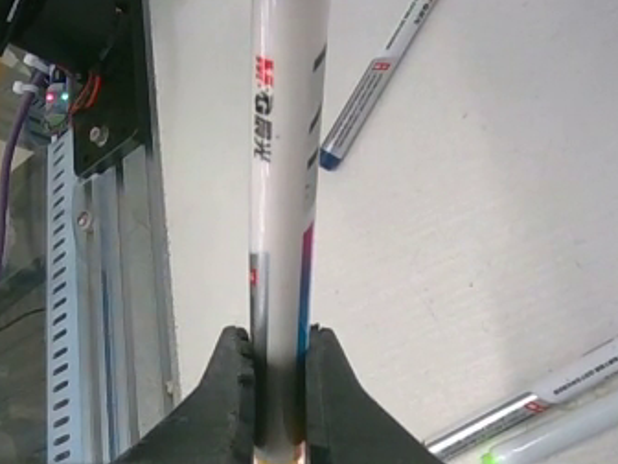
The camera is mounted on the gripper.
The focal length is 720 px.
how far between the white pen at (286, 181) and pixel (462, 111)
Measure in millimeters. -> Approx. 212 mm.
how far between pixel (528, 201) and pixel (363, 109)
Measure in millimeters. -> Approx. 93 mm.
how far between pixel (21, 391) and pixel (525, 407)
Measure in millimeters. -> Approx. 356 mm.
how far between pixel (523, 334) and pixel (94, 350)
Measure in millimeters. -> Approx. 266 mm.
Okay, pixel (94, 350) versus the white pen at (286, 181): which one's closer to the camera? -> The white pen at (286, 181).
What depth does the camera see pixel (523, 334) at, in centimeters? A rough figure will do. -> Approx. 26 cm.
